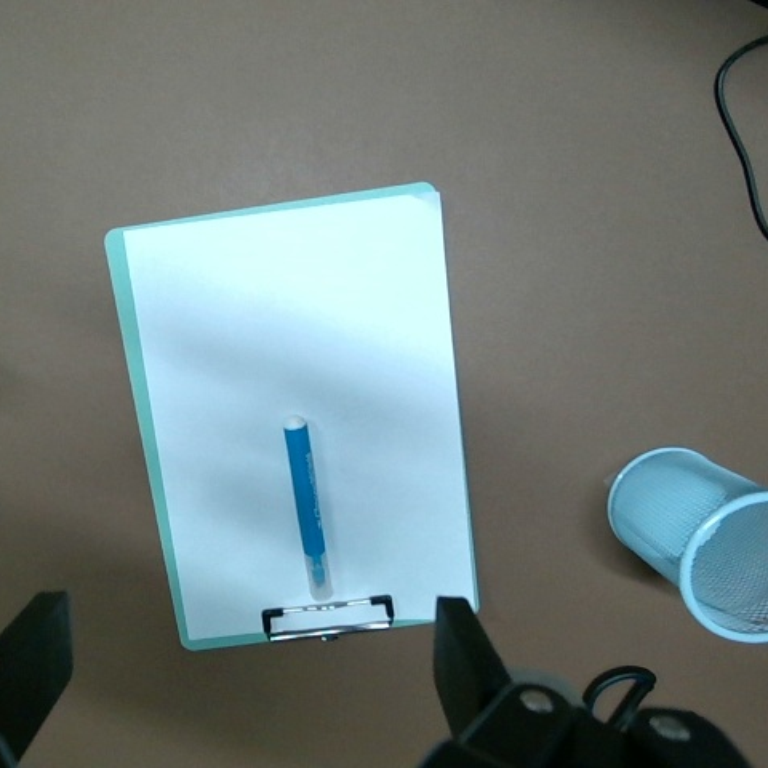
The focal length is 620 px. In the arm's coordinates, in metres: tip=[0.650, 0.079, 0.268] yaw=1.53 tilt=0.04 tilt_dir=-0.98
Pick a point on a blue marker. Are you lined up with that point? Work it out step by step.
Blue marker: pixel (298, 439)
Where the gripper would land: (291, 422)
Gap right in the picture: about 0.004 m
Gap up in the picture: about -0.011 m
Picture right, in the arm's axes = (cos(yaw), sin(yaw)) = (cos(1.53), sin(1.53)) = (0.041, 0.999)
Picture up, in the arm's axes = (-sin(yaw), cos(yaw)) = (-0.999, 0.041)
Move = gap right * picture right + gap up * picture up = 0.004 * (0.041, 0.999) + (-0.011) * (-0.999, 0.041) = (0.011, 0.004) m
New position = tip + move = (0.650, 0.079) + (0.011, 0.004) = (0.661, 0.083) m
Length of the move = sqrt(0.011^2 + 0.004^2) = 0.012 m
Lined up (within 0.02 m)? 0.012 < 0.02, so yes
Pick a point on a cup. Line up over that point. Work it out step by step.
Cup: pixel (724, 536)
Where the gripper would land: (291, 422)
Gap right in the picture: about 0.294 m
Gap up in the picture: about -0.081 m
Picture right, in the arm's axes = (cos(yaw), sin(yaw)) = (cos(1.53), sin(1.53)) = (0.041, 0.999)
Picture up, in the arm's axes = (-sin(yaw), cos(yaw)) = (-0.999, 0.041)
Move = gap right * picture right + gap up * picture up = 0.294 * (0.041, 0.999) + (-0.081) * (-0.999, 0.041) = (0.093, 0.290) m
New position = tip + move = (0.650, 0.079) + (0.093, 0.290) = (0.743, 0.369) m
Length of the move = sqrt(0.093^2 + 0.290^2) = 0.305 m
Lined up to begin with (within 0.02 m)? 0.305 >= 0.02, so no
